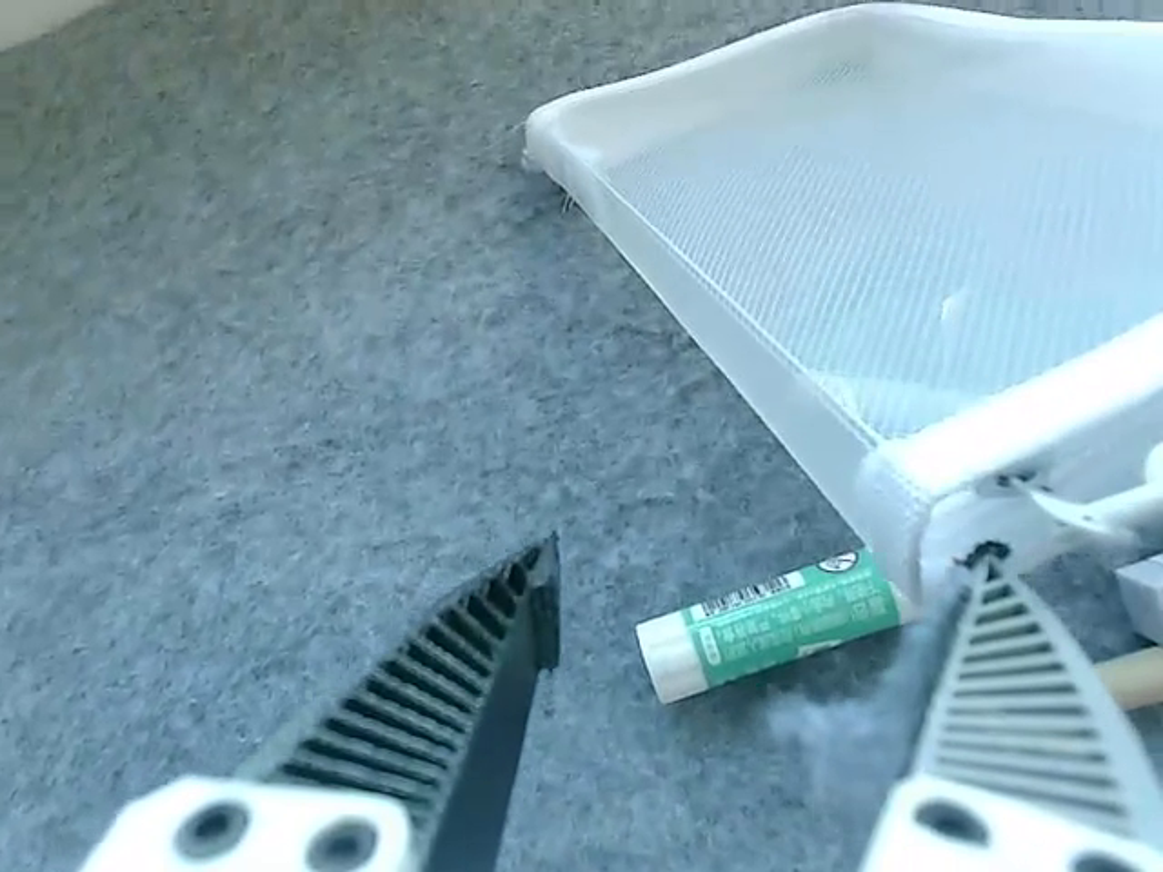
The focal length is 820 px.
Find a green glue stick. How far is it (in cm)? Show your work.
Location: (773, 622)
Edges: (757, 586), (783, 663)
Size in the image = √((783 − 757)² + (663 − 586)²) = 81 px
Actual size ≈ 1.9 cm
Depth = focal length × actual size ÷ size in the image = 820 × 1.9 ÷ 81 = 19.2 cm
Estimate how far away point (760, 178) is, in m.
0.257
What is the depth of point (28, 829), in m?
0.219
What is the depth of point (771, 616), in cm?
19.1
